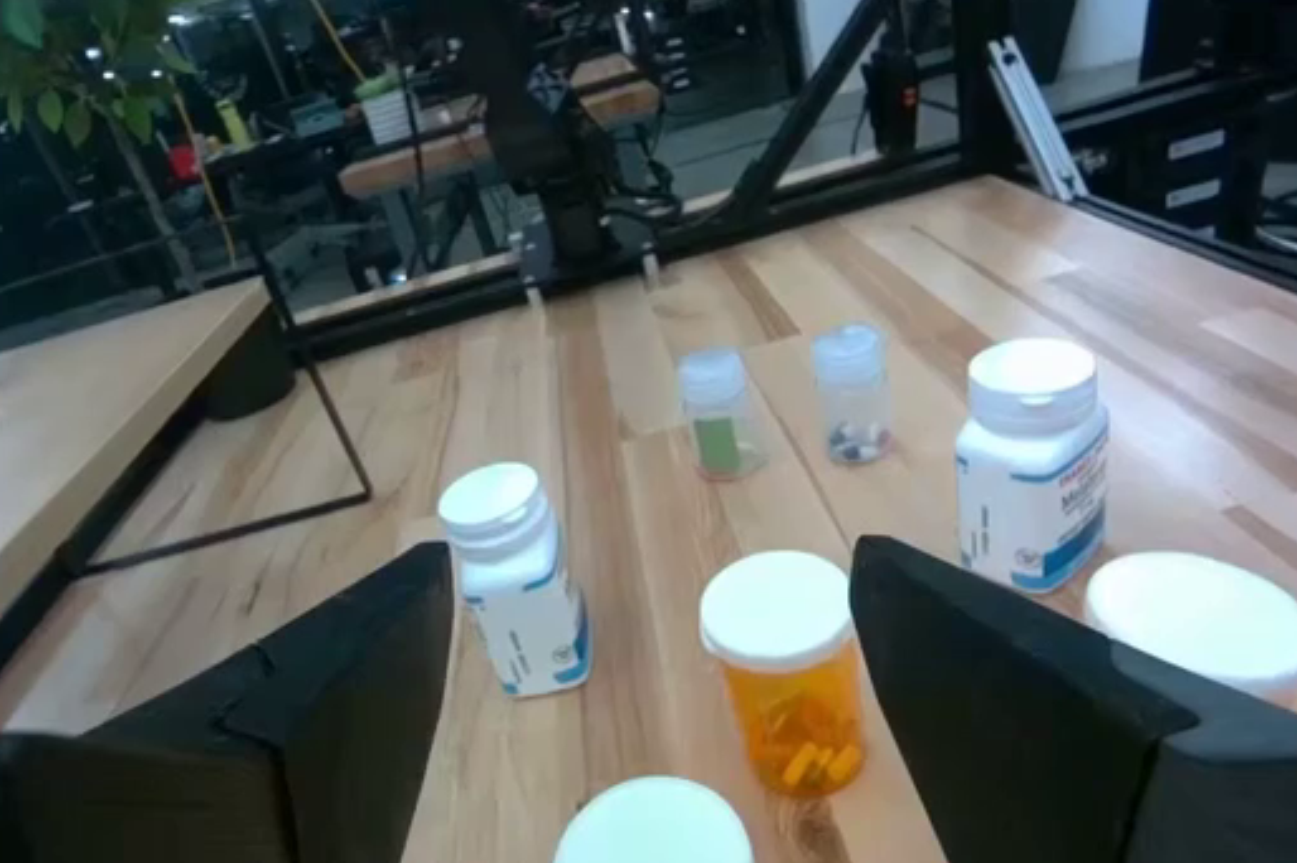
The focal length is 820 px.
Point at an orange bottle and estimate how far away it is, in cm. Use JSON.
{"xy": [778, 619], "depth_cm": 22.9}
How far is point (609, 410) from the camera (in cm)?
51.7
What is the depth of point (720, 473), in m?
0.419
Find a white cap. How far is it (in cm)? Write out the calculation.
Pixel: (654, 831)
Edge pixels: (566, 828), (743, 828)
Apparent span = 743 − 566 = 177 px
Physical span ≈ 4.0 cm
Depth = focal length × physical span ÷ apparent span = 820 × 4.0 ÷ 177 = 18.5 cm
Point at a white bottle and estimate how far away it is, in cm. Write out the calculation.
Pixel: (526, 601)
Edge pixels: (478, 469), (554, 689)
Apparent span = √((554 − 478)² + (689 − 469)²) = 233 px
Physical span ≈ 9.0 cm
Depth = focal length × physical span ÷ apparent span = 820 × 9.0 ÷ 233 = 31.7 cm
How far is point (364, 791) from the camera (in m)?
0.075
